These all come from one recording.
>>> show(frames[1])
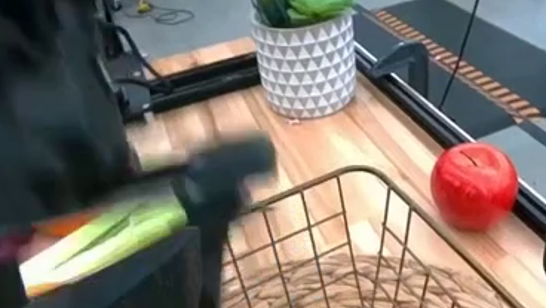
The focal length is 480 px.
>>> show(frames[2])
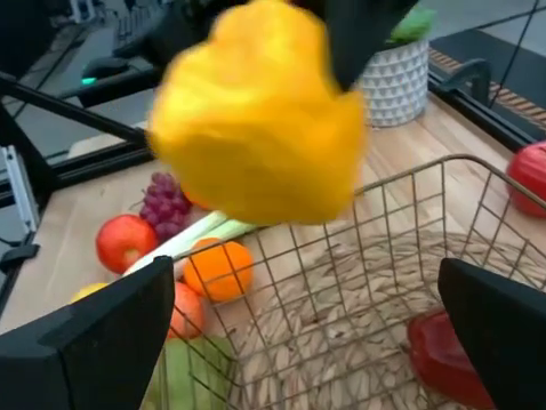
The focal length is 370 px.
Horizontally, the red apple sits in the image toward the left.
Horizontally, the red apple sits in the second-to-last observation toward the right.
